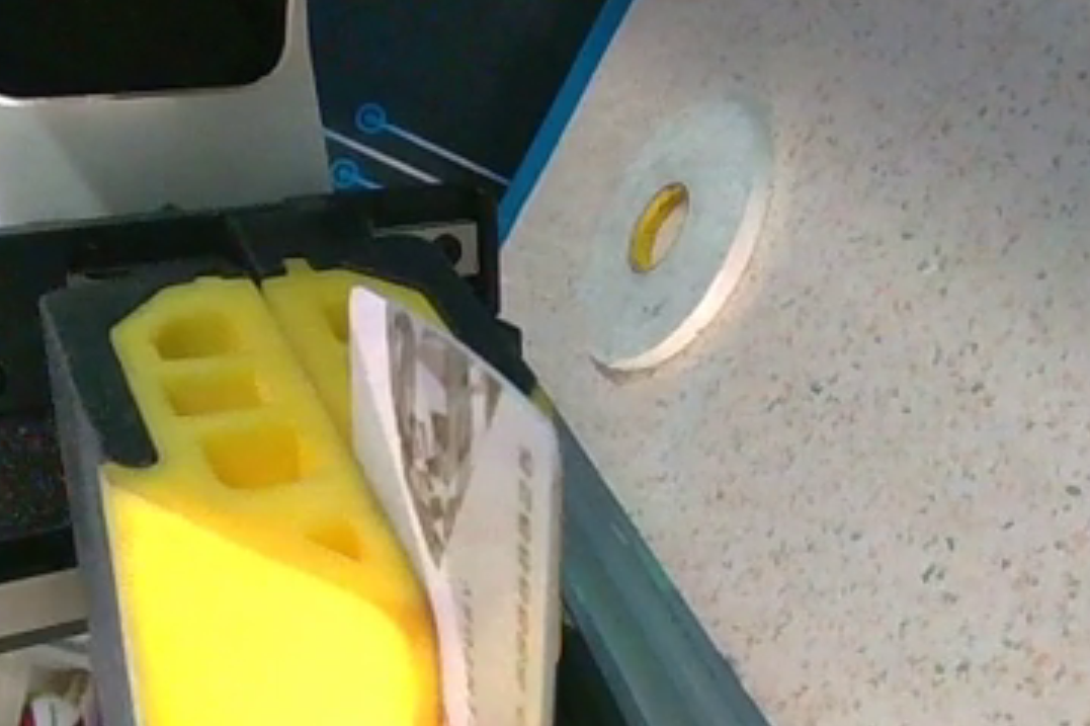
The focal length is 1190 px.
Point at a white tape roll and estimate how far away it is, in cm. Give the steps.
Pixel: (675, 238)
Edges: (603, 366), (749, 110)
Span in the image = √((749 − 603)² + (366 − 110)²) = 295 px
True span ≈ 12.1 cm
Distance = focal length × true span / span in the image = 1190 × 12.1 / 295 = 48.8 cm
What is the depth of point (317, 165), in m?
0.181
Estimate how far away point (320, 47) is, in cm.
68.3
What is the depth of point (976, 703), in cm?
29.6
